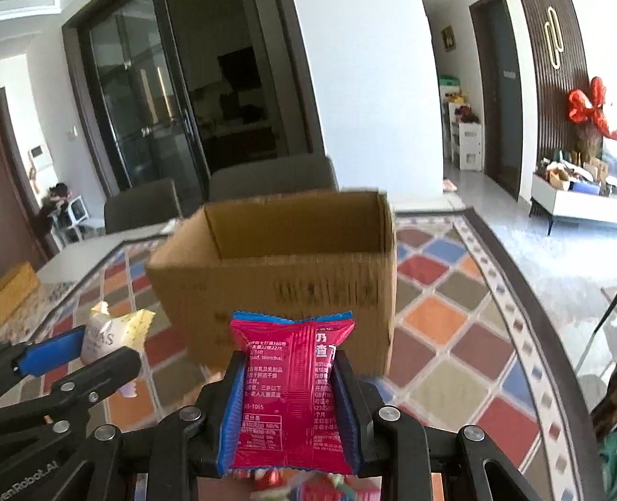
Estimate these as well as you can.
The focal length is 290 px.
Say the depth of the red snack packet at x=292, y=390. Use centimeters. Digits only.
9.4
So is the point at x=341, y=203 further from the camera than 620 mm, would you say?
nope
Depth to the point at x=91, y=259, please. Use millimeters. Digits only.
727
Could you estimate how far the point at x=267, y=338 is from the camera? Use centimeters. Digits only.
11.1
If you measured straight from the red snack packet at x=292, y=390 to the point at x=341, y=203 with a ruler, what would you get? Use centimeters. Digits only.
26.5
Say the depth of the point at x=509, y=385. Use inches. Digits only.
9.0
